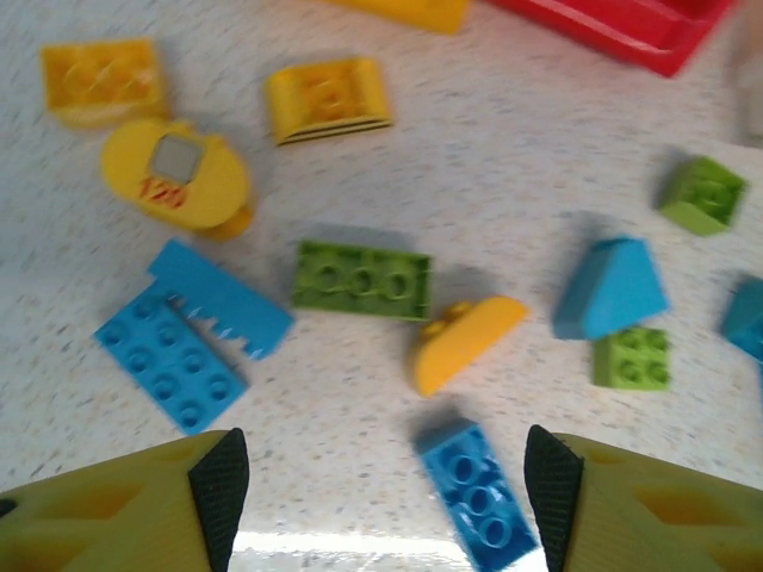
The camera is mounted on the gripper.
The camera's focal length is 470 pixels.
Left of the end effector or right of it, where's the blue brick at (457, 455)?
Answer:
Right.
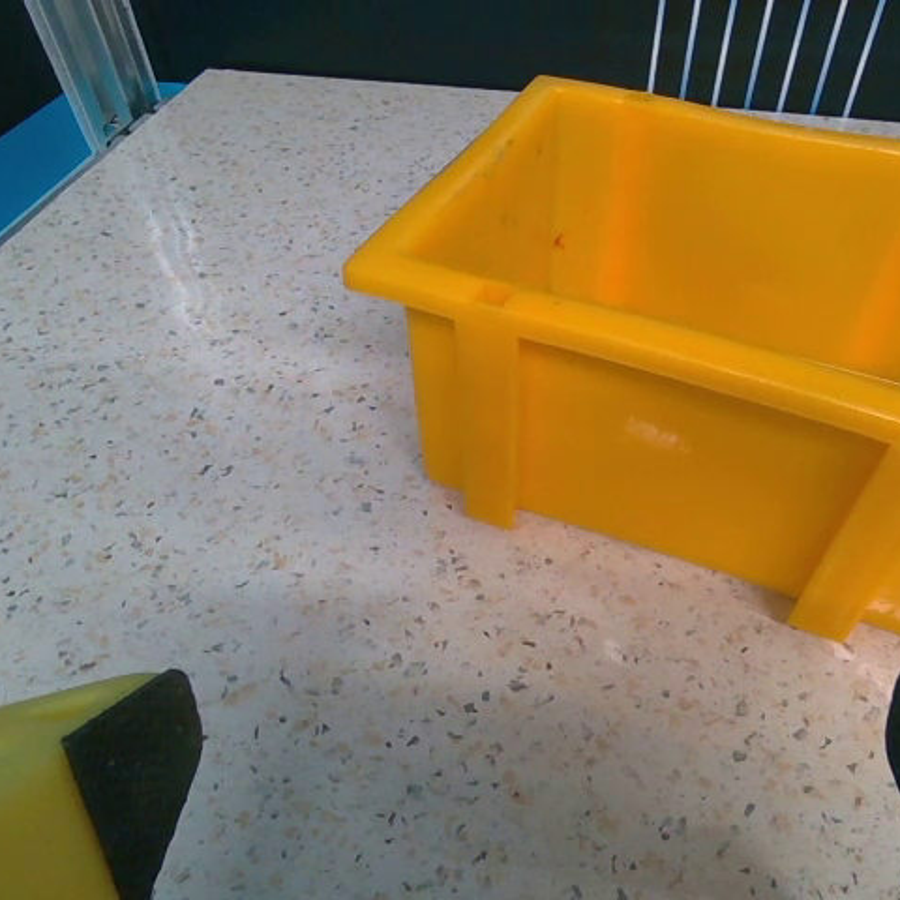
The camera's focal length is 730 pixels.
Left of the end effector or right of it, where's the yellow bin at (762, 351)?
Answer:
Right.
